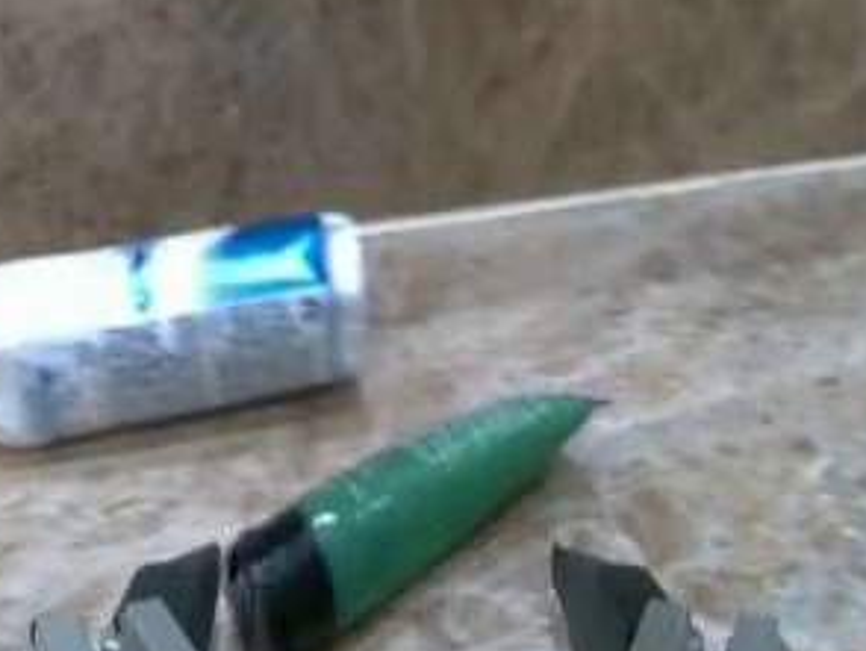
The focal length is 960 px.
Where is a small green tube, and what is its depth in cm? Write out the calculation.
Position in the image: (369, 531)
Edge pixels: (240, 623), (544, 395)
Size in the image = √((544 − 240)² + (623 − 395)²) = 380 px
Real size ≈ 9.5 cm
Depth = focal length × real size ÷ size in the image = 960 × 9.5 ÷ 380 = 24.0 cm
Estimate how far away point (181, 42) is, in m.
0.313
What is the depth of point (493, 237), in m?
0.345
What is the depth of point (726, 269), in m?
0.327
